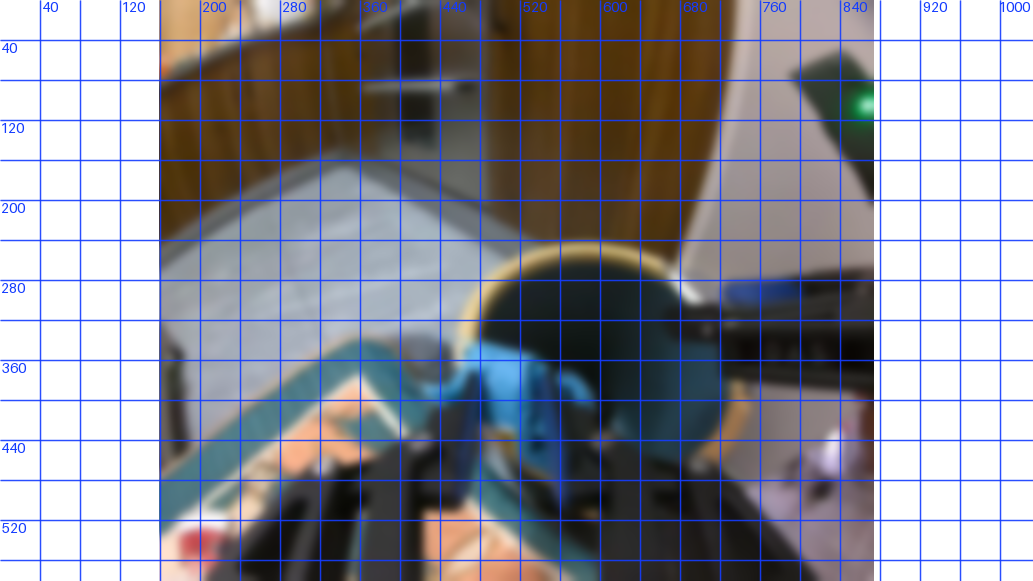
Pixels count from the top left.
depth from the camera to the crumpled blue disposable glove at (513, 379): 4.7 inches.
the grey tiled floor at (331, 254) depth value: 30.3 inches.
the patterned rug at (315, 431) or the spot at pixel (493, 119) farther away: The spot at pixel (493, 119).
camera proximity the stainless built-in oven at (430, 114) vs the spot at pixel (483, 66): The spot at pixel (483, 66).
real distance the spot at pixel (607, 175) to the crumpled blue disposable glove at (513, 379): 16.4 inches.
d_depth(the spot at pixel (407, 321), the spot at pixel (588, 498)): 21.3 inches.
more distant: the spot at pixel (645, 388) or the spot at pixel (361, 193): The spot at pixel (361, 193).
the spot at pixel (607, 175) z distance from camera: 17.7 inches.
